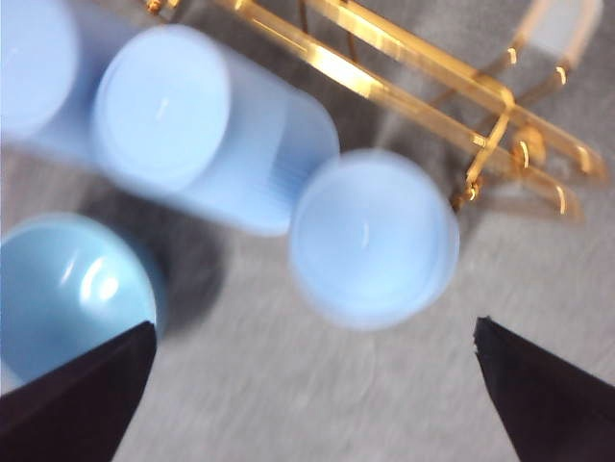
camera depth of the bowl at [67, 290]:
30.9 cm
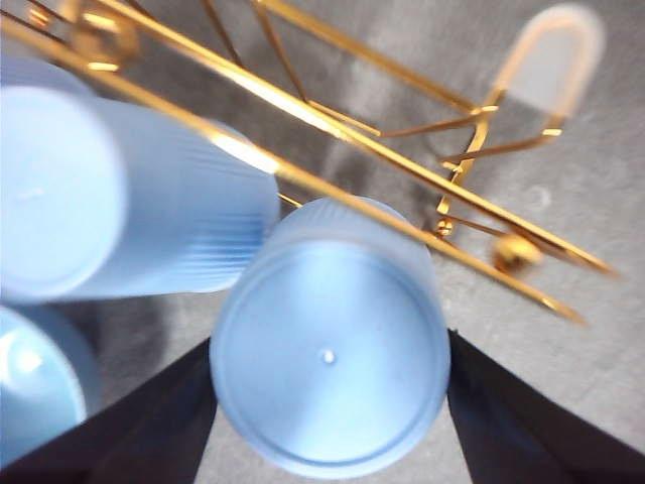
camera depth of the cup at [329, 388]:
10.2 cm
